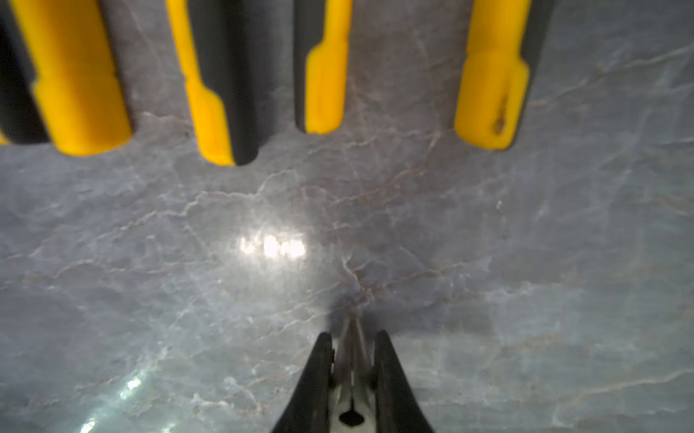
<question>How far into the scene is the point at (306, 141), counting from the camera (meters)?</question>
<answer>0.072</answer>
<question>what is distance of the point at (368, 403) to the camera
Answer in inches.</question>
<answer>3.2</answer>
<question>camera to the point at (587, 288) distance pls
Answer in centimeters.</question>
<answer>8.5</answer>
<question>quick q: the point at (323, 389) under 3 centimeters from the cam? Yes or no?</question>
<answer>no</answer>
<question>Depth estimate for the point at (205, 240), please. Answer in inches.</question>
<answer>3.4</answer>
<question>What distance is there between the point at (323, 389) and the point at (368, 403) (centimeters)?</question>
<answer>2.2</answer>
